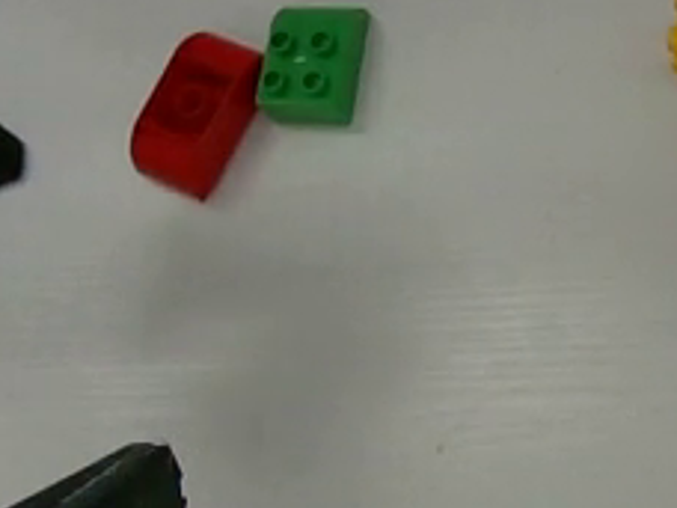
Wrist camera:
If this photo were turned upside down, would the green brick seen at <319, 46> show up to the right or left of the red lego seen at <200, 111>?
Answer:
left
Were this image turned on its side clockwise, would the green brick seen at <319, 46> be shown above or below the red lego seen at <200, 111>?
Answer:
below
